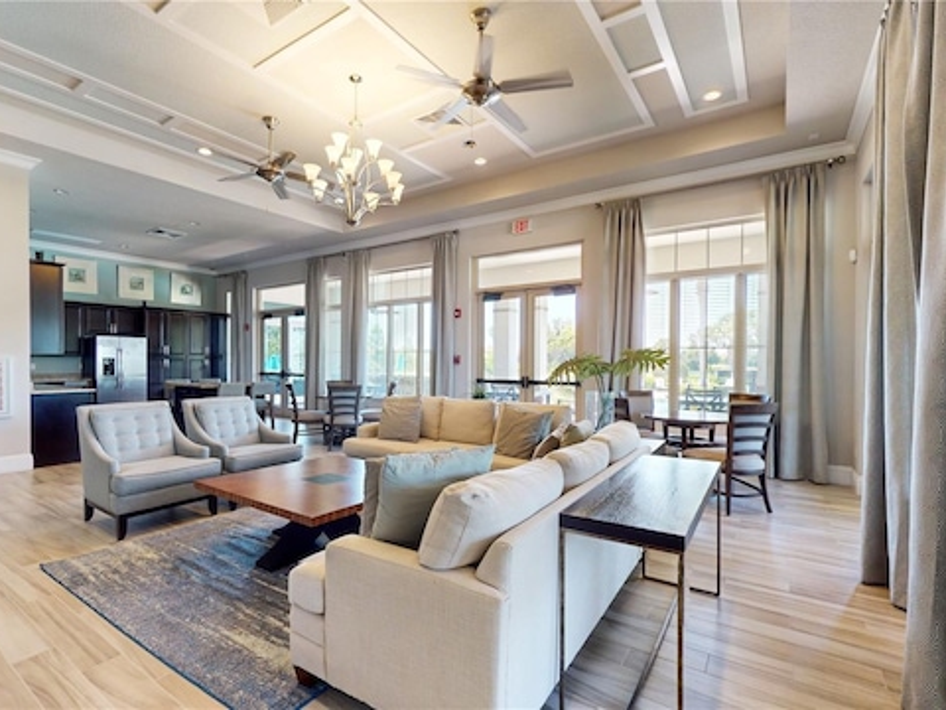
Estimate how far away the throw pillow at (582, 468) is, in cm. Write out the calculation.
Edge pixels: (561, 471), (607, 444)
Real size ≈ 24.0 cm
Size in pixels = √((607 - 561)² + (471 - 444)²) = 53 px
Focal length ≈ 490 px
Depth = focal length × real size / size in pixels = 490 × 24.0 / 53 = 221.9 cm
